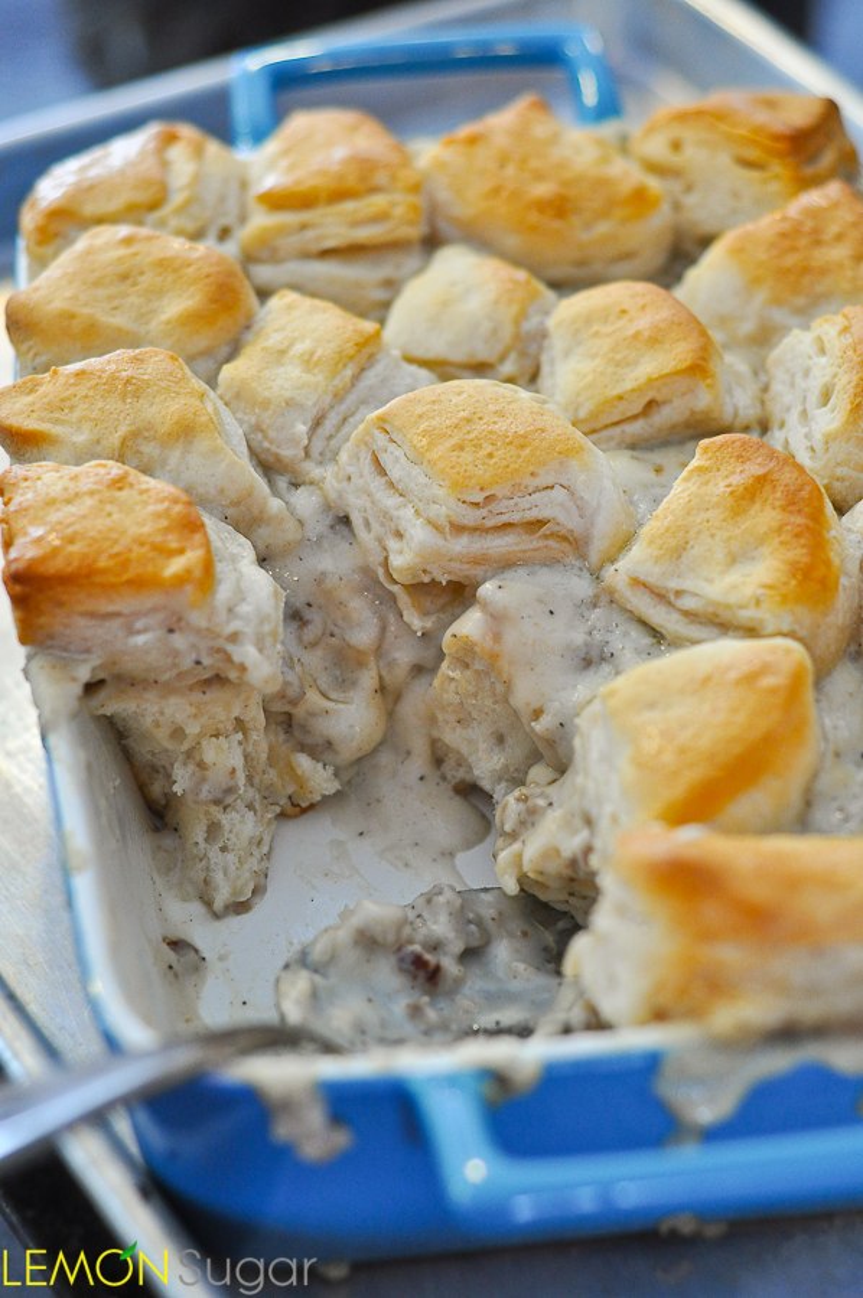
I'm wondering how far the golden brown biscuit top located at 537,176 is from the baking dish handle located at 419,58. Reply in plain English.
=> The distance is about 97 mm.
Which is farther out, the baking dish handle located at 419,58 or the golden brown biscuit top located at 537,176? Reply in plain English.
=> My answer is the baking dish handle.
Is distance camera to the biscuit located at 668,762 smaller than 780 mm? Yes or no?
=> Yes
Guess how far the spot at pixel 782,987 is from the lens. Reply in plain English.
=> About 353 mm.
